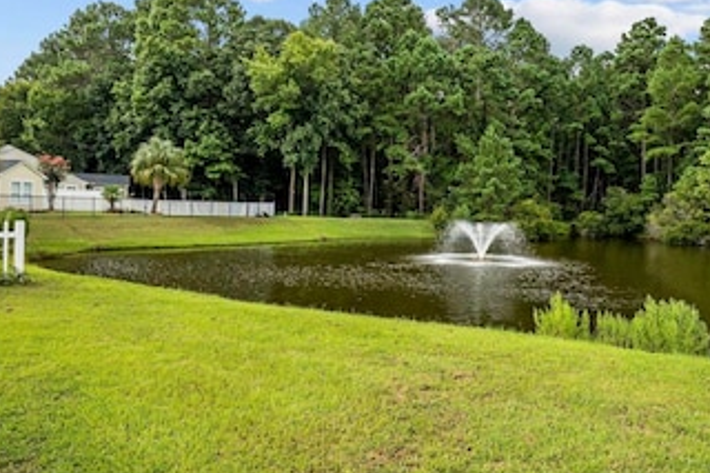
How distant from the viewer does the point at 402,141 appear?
49.7 m

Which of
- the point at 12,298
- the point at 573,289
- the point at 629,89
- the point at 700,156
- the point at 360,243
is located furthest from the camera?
the point at 629,89

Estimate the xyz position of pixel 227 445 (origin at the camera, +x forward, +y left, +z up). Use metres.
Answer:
(4.46, 0.77, -1.28)

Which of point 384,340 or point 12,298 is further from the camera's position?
point 12,298

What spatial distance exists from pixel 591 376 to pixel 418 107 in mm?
44187

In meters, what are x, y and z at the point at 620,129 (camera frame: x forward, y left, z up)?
(53.67, -21.54, 8.64)

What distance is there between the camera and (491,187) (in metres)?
41.4

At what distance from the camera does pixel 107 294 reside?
1095 centimetres

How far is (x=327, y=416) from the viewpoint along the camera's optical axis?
16.3ft

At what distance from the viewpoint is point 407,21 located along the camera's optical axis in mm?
54480

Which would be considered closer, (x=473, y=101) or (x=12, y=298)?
(x=12, y=298)

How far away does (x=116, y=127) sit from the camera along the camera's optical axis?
49.3 m

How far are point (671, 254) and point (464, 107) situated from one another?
20.3 m

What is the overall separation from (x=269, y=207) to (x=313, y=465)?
136 ft

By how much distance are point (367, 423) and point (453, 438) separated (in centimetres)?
63

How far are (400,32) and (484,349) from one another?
49.8 metres

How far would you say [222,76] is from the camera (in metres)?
47.7

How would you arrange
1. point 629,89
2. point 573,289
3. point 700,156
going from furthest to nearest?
point 629,89, point 700,156, point 573,289

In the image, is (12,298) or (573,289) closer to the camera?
(12,298)

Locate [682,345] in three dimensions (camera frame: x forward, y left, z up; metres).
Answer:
(9.19, -4.53, -1.50)

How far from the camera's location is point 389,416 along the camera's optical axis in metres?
4.94

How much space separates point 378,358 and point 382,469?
2.71 metres

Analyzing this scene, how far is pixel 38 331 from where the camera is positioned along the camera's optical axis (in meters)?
7.72
